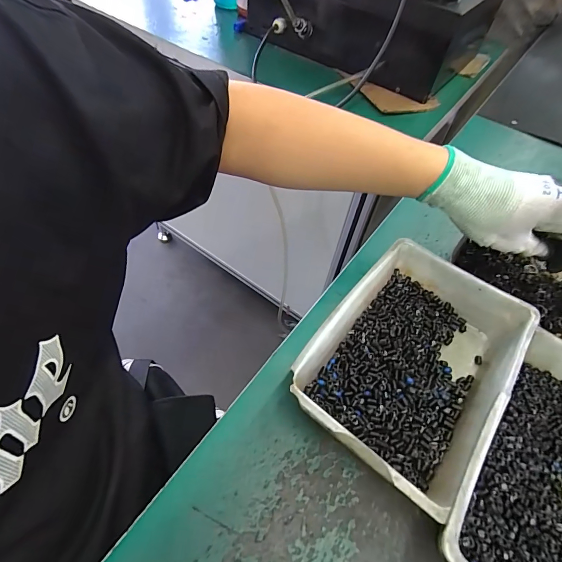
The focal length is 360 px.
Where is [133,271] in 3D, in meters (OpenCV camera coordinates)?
(-0.475, -0.031, 1.157)

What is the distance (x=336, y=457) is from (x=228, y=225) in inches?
34.29

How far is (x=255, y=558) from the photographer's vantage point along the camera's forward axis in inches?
9.62

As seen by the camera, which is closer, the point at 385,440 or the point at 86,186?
the point at 86,186

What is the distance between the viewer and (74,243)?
8.91 inches

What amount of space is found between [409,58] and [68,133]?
22.11 inches

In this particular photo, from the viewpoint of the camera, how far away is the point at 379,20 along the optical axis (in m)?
0.569

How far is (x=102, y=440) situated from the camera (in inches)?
12.37

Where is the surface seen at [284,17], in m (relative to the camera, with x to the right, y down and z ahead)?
(0.007, -0.466, 0.636)

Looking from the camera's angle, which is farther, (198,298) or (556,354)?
(198,298)

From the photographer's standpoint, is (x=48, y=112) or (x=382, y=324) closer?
(x=48, y=112)

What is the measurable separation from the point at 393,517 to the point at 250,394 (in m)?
0.141

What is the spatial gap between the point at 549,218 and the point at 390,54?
1.355 feet

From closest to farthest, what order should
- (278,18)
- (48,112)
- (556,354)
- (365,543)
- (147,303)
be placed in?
(48,112) → (365,543) → (556,354) → (278,18) → (147,303)

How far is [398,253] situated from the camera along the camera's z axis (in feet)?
1.215

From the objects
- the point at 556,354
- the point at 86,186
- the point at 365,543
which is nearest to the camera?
the point at 86,186

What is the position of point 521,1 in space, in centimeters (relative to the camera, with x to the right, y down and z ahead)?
(54.4, -63.3, 81.3)

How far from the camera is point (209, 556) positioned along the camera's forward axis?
24.3 centimetres

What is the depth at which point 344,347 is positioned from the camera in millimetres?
330

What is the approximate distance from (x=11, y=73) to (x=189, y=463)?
27.0 cm

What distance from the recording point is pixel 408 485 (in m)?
0.230

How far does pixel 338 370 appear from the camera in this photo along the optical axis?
1.055 ft

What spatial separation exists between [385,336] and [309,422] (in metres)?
0.105
